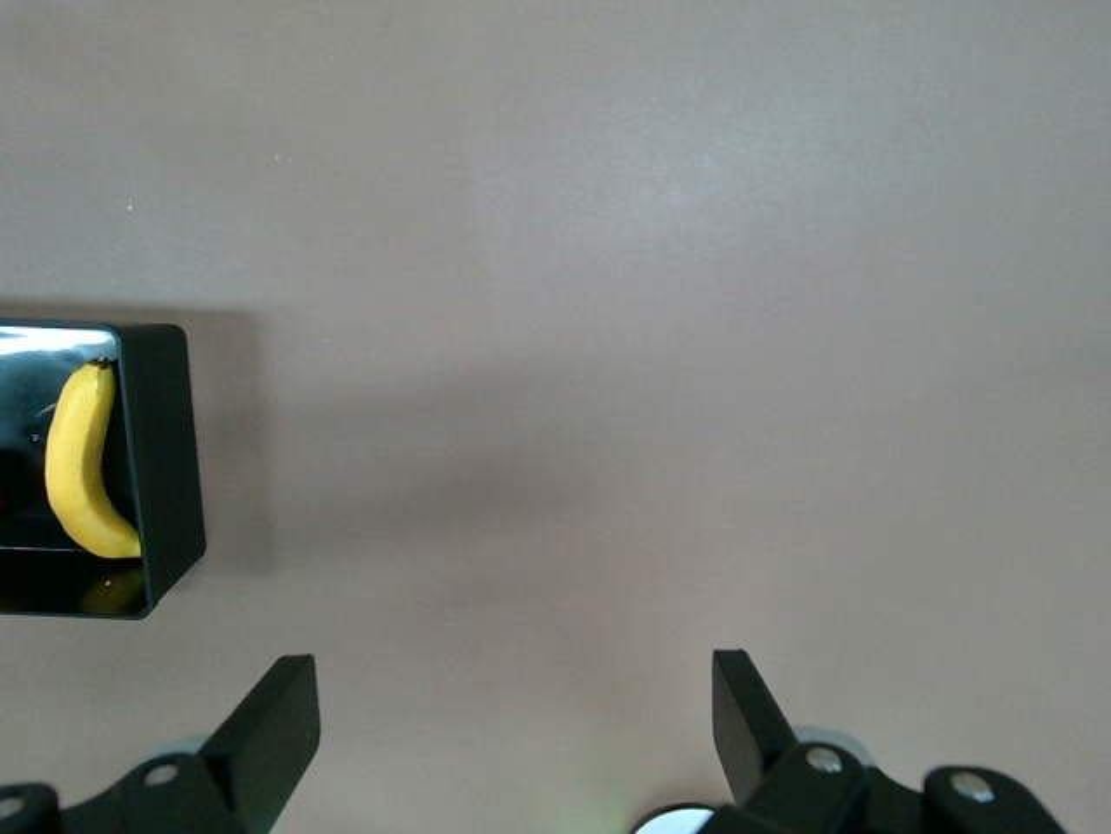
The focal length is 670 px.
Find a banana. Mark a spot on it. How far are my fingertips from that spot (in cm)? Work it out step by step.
Where the fingertips would meet: at (515, 664), depth ≈ 16.4 cm
Banana: at (80, 469), depth ≈ 56.0 cm
Forward = object depth - fingertip depth = 56.0 - 16.4 = 39.6 cm
Right of the fingertips ≈ -39.3 cm
Down from the fingertips ≈ -1.7 cm
Distance = sqrt(forward^2 + right^2 + down^2) = sqrt(39.6^2 + (-39.3)^2 + (-1.7)^2) = 55.8 cm
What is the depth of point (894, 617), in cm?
62.8
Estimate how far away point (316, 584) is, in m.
0.643
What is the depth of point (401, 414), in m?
0.602
